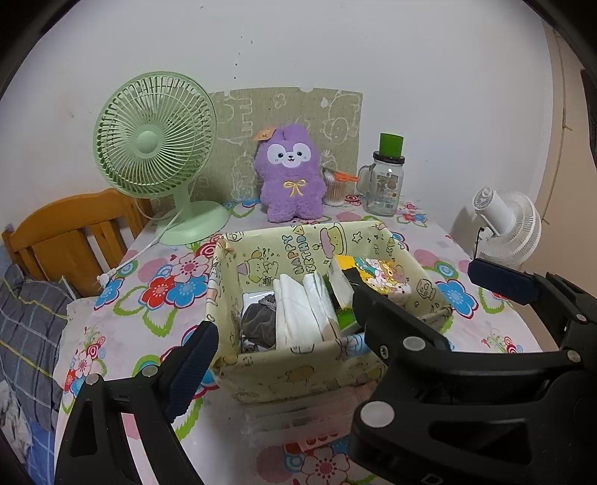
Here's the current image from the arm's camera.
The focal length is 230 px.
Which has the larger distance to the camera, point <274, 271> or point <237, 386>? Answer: point <274, 271>
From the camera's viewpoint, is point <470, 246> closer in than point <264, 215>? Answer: nope
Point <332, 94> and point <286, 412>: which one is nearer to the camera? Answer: point <286, 412>
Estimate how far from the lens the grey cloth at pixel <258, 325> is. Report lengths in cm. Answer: 21.9 centimeters
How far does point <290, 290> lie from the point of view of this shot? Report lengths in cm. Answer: 21.8 centimeters
